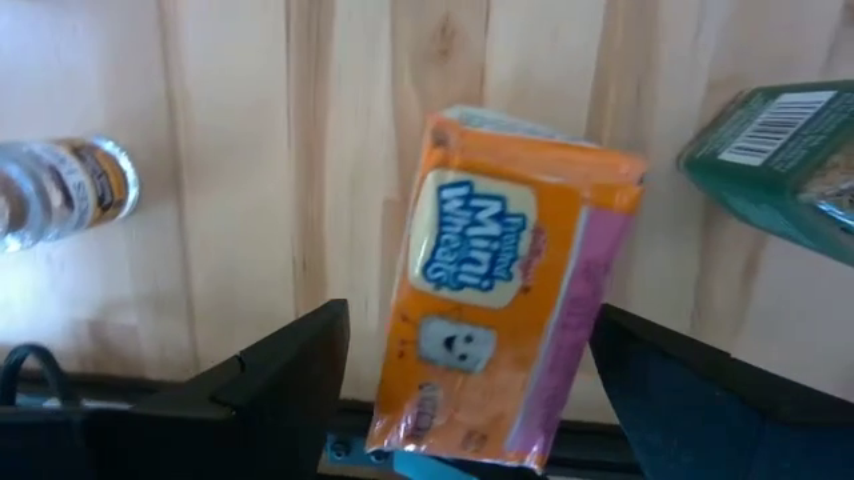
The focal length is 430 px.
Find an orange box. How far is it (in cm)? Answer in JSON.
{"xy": [526, 200], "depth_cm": 7.5}
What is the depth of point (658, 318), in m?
0.22
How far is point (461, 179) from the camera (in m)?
0.07
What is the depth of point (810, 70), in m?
0.18
